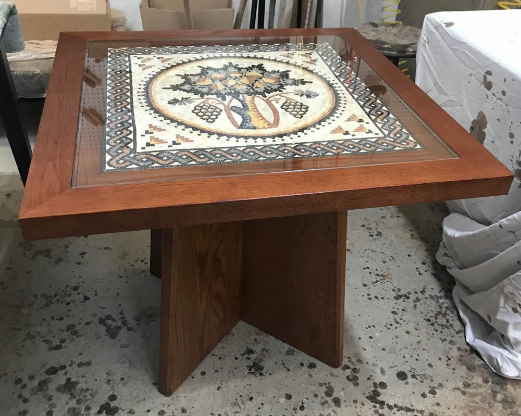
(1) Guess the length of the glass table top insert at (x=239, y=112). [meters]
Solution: I'd guess 0.745 m.
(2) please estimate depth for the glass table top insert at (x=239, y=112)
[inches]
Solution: Its depth is about 61.0 in.
